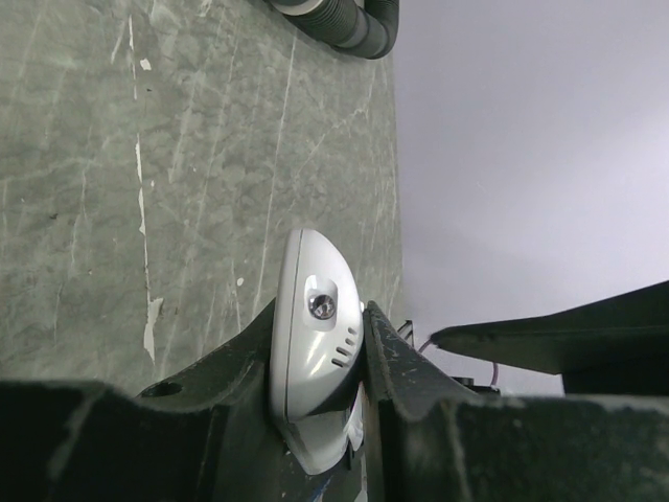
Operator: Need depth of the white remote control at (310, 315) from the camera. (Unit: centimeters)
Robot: 9.6
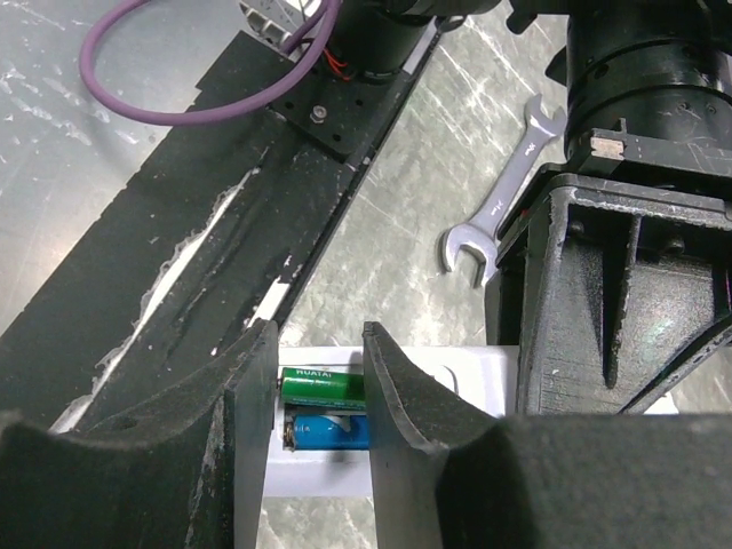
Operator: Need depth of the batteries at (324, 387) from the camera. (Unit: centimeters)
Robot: 14.1
